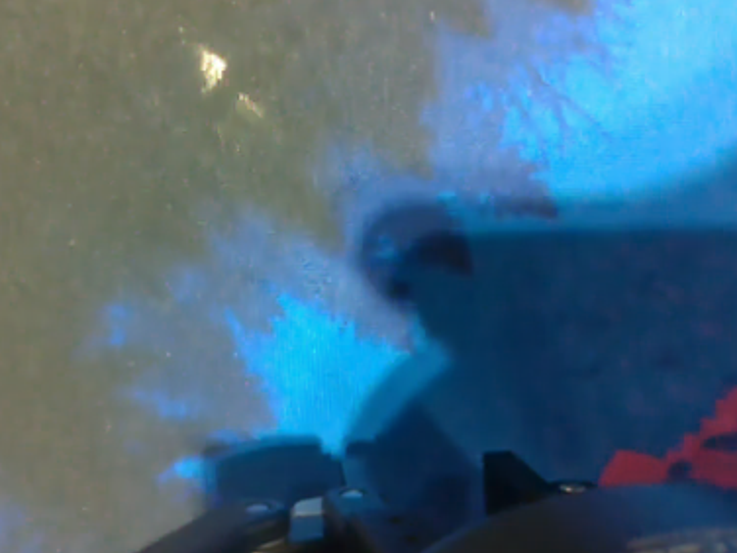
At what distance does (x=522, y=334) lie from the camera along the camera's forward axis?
0.233 metres

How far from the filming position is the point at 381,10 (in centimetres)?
22.0

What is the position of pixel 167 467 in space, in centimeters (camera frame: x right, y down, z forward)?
(-5.3, 5.0, 22.9)

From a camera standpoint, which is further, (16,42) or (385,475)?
(385,475)

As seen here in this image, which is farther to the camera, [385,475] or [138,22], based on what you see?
[385,475]

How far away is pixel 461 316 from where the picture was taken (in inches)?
9.10

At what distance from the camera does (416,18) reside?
221 mm

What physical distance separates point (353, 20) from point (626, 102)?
0.071 meters

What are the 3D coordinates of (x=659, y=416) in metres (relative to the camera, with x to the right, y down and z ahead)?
(0.075, 0.036, 0.239)

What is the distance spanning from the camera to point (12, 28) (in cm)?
21.1

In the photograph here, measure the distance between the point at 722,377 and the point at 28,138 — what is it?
0.187 meters

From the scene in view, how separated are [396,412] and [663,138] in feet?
0.315

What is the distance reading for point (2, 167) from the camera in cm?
21.5

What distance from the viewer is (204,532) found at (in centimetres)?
12.7

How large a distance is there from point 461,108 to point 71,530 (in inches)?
5.85

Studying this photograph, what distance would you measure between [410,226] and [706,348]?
0.269ft

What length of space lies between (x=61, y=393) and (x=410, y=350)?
0.091 m

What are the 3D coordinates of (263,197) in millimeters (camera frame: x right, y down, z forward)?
(-26, -20, 223)

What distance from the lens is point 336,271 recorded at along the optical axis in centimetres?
22.7

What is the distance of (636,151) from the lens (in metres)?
0.230
